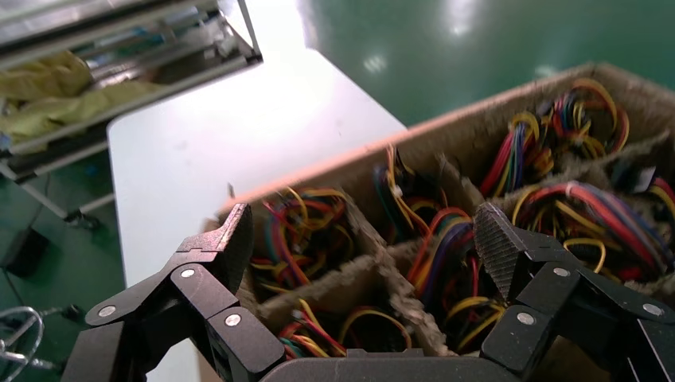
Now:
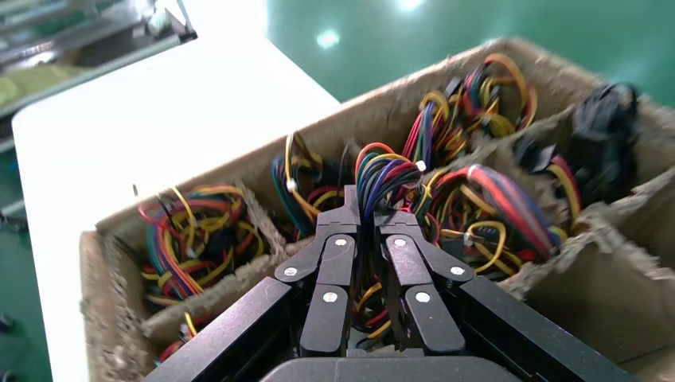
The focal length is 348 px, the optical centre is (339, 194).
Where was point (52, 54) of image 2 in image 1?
[135, 72]
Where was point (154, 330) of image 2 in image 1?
[272, 313]
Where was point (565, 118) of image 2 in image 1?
[662, 144]
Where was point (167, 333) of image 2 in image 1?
[282, 316]
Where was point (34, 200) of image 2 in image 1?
[123, 198]
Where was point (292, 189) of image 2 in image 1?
[398, 196]
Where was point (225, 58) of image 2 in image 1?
[295, 78]
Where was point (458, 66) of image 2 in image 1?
[546, 90]
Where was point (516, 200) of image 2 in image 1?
[626, 218]
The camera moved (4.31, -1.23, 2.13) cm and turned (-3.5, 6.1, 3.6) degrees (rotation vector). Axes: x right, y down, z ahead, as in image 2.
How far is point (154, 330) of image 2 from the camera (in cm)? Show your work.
Same point in image 1: (272, 313)
Lens distortion: small
Corrected for the turn = (272, 313) rotated by (3.5, -6.1, -3.6) degrees = (241, 298)
Disparity in x = 241 − 154 = 87 px
Pixels from centre = 241 − 339 = -98 px
Depth = (focal length × move right − pixels from centre × move ahead) ÷ disparity = (348 × 4.31 − (-98) × 2.13) ÷ 87 = (1499.88 − (-208.74)) ÷ 87 = 1708.62 ÷ 87 = 19.6 cm
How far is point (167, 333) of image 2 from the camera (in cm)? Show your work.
Same point in image 1: (282, 316)
Lens distortion: small
Corrected for the turn = (282, 316) rotated by (3.5, -6.1, -3.6) degrees = (252, 299)
Disparity in x = 252 − 167 = 85 px
Pixels from centre = 252 − 339 = -87 px
Depth = (focal length × move right − pixels from centre × move ahead) ÷ disparity = (348 × 4.31 − (-87) × 2.13) ÷ 85 = (1499.88 − (-185.31)) ÷ 85 = 1685.19 ÷ 85 = 19.8 cm
